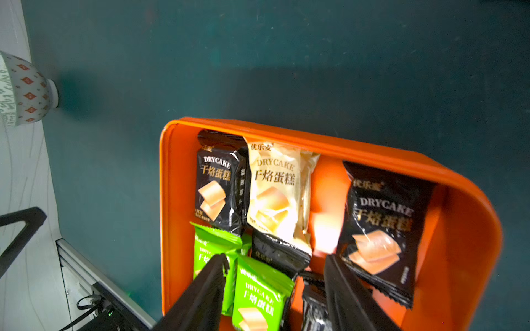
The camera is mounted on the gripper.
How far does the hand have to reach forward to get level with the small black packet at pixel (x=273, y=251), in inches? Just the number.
1.8
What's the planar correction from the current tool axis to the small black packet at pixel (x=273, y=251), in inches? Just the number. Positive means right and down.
0.2, 1.6
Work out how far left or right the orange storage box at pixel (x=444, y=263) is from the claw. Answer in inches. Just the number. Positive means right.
3.6
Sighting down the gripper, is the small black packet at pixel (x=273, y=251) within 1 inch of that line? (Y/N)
N
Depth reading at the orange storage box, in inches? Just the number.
3.8
